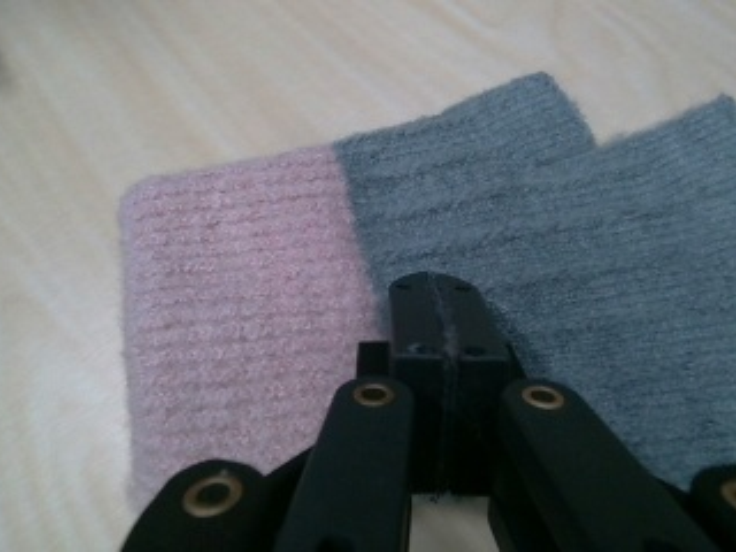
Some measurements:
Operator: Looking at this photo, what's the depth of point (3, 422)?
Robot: I'd estimate 123 millimeters.
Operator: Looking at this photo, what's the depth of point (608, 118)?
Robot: I'd estimate 138 millimeters.
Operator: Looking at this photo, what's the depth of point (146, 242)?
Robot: I'd estimate 138 millimeters.
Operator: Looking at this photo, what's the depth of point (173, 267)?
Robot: I'd estimate 132 millimeters.
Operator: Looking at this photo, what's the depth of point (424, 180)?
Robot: I'd estimate 121 millimeters.
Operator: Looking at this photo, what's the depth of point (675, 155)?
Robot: I'd estimate 117 millimeters.
